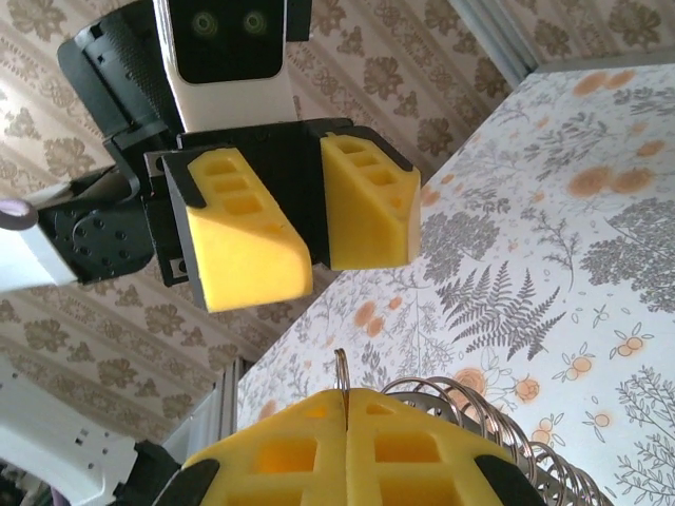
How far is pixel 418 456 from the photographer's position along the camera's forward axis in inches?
2.86

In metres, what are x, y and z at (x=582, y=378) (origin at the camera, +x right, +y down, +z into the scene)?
(0.174, 0.091, 0.294)

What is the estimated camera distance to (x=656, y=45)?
1.581 ft

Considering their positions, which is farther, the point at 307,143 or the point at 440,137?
the point at 440,137

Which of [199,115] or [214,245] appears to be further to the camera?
[199,115]

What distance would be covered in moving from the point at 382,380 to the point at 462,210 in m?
0.24

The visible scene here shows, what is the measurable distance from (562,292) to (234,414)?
0.53 metres

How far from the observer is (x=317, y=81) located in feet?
2.14

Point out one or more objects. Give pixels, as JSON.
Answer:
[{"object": "keyring", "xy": [341, 367]}]

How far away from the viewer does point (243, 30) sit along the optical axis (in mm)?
153

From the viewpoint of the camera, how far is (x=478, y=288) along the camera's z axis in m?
0.43

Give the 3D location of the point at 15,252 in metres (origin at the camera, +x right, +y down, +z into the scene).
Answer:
(-0.202, 0.000, 0.252)

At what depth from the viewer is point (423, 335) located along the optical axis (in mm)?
447

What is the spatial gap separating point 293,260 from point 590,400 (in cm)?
26.9

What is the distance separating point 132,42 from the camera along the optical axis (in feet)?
0.66

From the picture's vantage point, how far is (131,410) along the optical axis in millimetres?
790

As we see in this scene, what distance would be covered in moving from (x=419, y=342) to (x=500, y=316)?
97 mm

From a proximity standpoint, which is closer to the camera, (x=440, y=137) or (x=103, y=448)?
(x=103, y=448)
